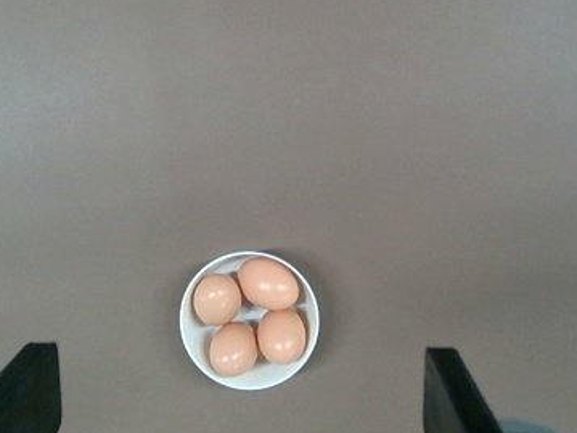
Along the approach vector, what's the offset from the TCP to the bowl @ column 269, row 374? Measure in centimetres. A rough figure will do. 35
camera to the brown egg @ column 282, row 332 distance pls
Measure in centimetres. A rough figure will do. 53
